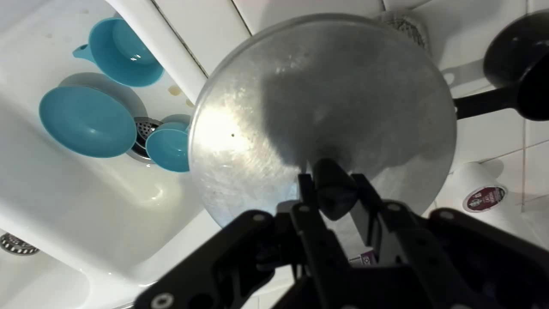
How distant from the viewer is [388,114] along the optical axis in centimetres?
16.4

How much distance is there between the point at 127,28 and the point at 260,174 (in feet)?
1.169

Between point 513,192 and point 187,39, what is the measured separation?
45.0cm

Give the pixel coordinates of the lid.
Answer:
(321, 116)

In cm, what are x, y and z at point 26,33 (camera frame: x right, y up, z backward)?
(-35.0, 17.2, -44.0)

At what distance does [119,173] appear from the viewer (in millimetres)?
633

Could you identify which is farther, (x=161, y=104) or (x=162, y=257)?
(x=162, y=257)

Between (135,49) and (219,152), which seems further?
(135,49)

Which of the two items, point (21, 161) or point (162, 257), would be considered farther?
point (162, 257)

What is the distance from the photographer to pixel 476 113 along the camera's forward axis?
0.871 feet

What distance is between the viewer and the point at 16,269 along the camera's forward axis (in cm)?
74.8

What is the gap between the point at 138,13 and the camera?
0.261m

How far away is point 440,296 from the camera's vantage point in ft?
0.241

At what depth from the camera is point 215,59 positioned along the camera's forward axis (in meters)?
0.289

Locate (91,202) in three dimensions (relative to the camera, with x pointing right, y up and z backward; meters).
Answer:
(-0.347, -0.086, -0.590)

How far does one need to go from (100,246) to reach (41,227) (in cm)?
10.2

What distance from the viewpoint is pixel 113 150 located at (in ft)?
1.814

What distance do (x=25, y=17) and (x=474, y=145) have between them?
0.595 m
